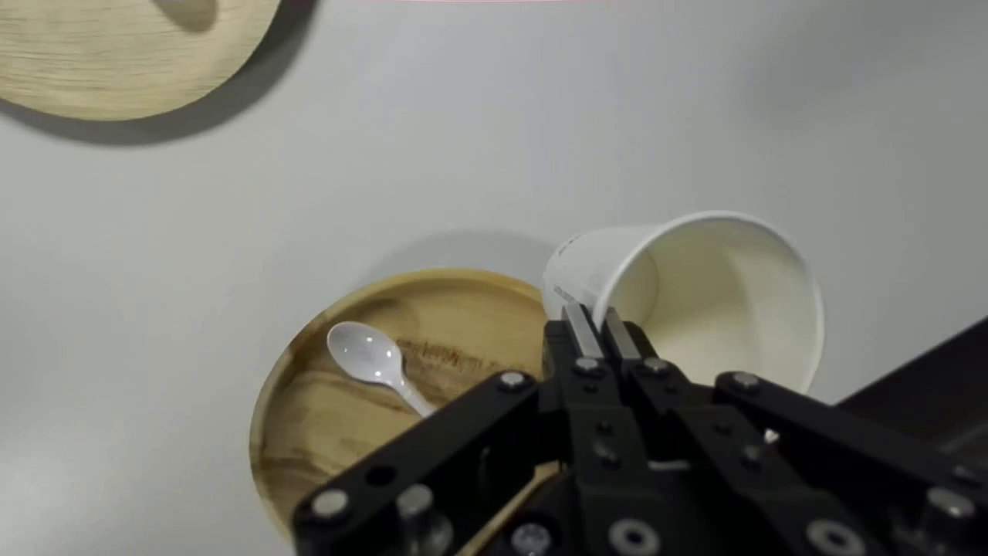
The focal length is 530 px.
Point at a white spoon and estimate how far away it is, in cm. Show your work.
Pixel: (367, 352)
Endpoints: (373, 384), (396, 343)
Span in pixels = √((396 − 373)² + (384 − 343)²) = 47 px
Physical span ≈ 3.3 cm
Distance from the camera = focal length × physical span / span in pixels = 530 × 3.3 / 47 = 37.2 cm
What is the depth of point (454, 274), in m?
0.333
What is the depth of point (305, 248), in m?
0.343
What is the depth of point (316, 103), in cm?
32.1
